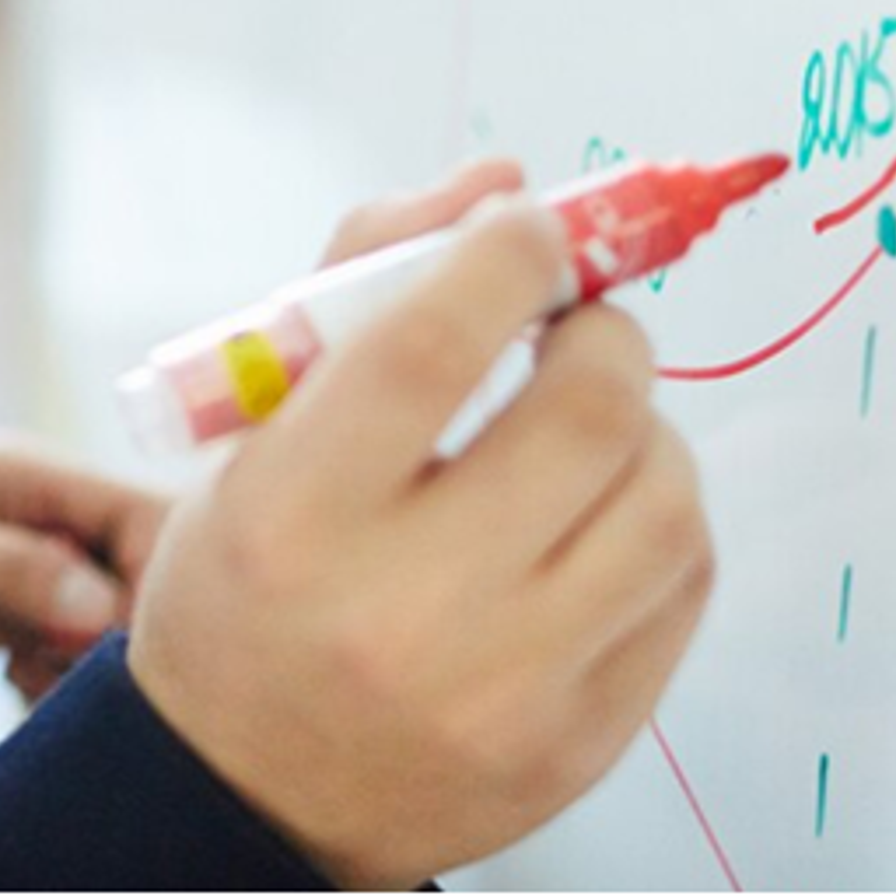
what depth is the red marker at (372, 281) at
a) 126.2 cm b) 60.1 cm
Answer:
b) 60.1 cm
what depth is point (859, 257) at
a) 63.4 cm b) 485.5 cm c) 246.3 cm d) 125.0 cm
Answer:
a) 63.4 cm
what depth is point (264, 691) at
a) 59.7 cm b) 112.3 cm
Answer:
a) 59.7 cm
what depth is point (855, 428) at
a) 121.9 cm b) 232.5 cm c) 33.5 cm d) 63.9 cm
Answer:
d) 63.9 cm
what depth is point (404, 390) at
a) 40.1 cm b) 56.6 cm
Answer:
b) 56.6 cm
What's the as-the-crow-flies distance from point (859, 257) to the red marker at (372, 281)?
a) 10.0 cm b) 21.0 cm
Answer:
a) 10.0 cm
